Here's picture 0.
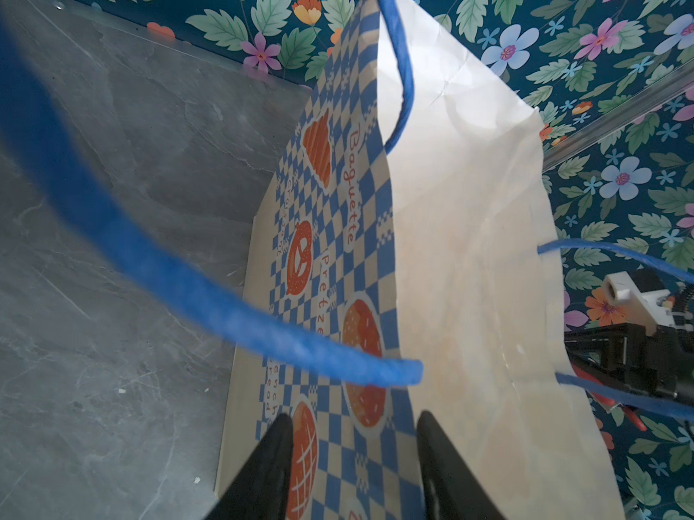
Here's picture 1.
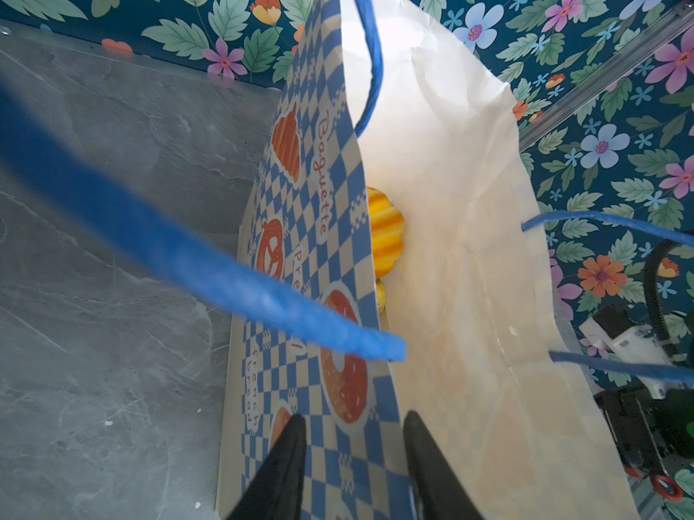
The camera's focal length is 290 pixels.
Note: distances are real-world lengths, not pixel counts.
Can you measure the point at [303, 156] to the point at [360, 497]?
Just about 139 mm.
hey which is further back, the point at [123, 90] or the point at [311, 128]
Looks like the point at [123, 90].
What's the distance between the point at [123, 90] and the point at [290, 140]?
Around 341 mm, point to point.
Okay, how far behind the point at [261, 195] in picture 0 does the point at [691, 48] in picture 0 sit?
My estimate is 103 mm.
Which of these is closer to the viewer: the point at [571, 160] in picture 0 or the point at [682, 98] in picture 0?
The point at [682, 98] in picture 0.
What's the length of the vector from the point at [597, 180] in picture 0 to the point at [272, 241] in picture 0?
Roughly 790 mm.
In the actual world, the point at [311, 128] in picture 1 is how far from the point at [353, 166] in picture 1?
Just about 53 mm.
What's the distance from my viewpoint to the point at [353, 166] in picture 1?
Somewhere near 102 mm.
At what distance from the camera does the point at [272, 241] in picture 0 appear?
About 228 mm.
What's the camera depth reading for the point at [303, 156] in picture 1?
Looks like 153 mm.
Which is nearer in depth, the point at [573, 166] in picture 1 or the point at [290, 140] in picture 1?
The closer one is the point at [290, 140] in picture 1.
